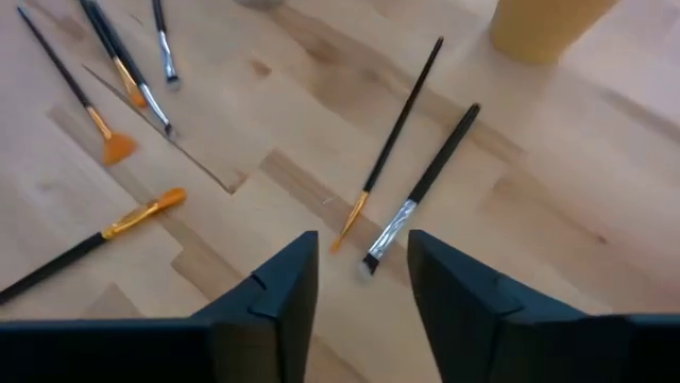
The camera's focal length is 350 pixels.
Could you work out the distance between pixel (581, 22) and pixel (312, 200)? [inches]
around 7.6in
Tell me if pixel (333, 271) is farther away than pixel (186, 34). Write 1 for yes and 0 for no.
0
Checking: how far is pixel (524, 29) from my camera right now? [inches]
around 8.8in
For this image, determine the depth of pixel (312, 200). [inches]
around 8.8in
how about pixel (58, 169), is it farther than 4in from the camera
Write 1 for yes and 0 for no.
1
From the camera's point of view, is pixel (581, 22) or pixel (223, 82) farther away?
pixel (223, 82)
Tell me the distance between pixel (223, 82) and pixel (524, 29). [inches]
around 8.2in
